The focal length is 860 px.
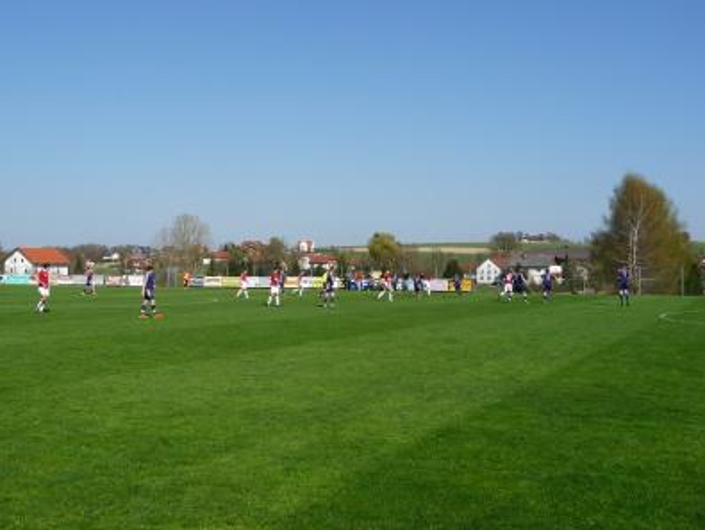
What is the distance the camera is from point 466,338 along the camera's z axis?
2357cm

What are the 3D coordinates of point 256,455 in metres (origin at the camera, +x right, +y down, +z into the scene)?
(-0.95, 1.88, 8.42)

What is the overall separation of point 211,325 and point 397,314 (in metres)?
11.0

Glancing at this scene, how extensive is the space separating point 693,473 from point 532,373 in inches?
289

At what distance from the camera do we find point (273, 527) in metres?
6.18

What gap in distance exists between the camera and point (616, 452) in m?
8.96

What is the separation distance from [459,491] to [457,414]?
3.87m

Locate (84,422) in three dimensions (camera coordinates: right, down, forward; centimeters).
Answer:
(-316, 186, 999)

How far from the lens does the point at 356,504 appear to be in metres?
6.84

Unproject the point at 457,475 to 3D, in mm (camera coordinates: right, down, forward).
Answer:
(941, 1894, 7814)

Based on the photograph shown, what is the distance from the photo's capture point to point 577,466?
8.28 metres

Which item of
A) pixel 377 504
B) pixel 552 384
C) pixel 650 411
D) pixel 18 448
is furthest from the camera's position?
pixel 552 384

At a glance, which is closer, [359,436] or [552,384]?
[359,436]

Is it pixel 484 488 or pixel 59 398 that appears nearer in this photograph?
pixel 484 488

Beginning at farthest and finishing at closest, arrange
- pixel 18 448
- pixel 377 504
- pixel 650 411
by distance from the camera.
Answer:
pixel 650 411, pixel 18 448, pixel 377 504

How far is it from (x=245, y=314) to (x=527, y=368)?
62.7 feet

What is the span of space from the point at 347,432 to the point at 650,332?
737 inches

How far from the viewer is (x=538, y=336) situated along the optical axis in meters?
24.2

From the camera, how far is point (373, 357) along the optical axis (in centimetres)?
1808

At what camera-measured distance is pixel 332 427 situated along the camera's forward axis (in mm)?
10077

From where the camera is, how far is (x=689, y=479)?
7.88 meters

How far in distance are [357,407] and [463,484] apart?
4.15 meters
